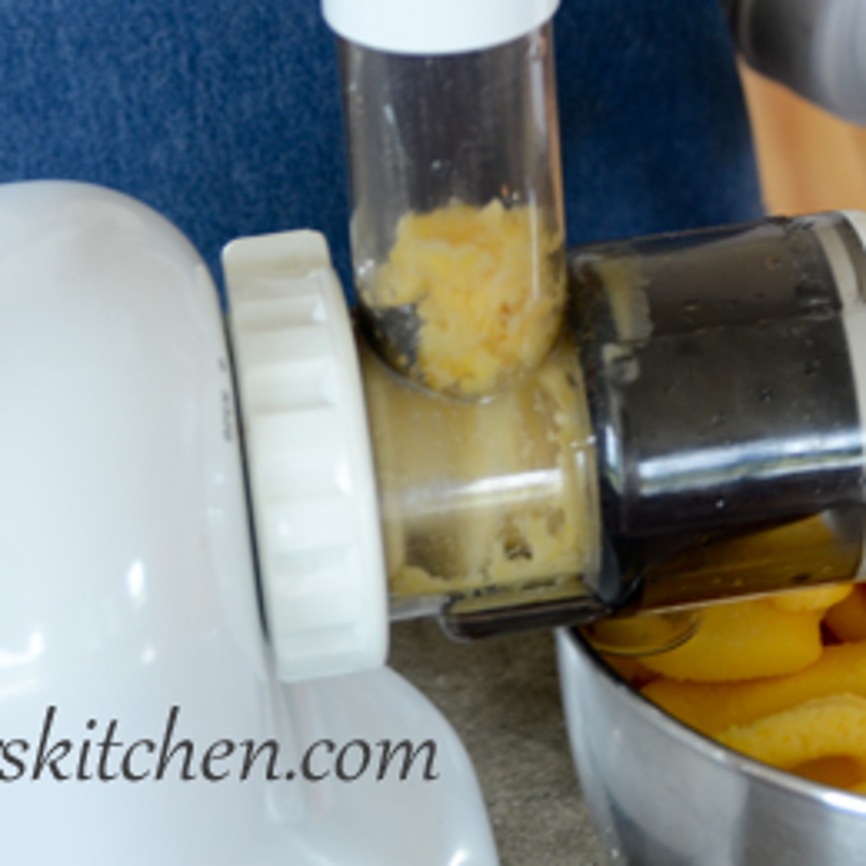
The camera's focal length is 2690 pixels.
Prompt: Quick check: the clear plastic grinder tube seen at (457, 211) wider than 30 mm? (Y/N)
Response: Y

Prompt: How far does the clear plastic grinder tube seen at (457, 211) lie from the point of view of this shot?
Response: about 24 in

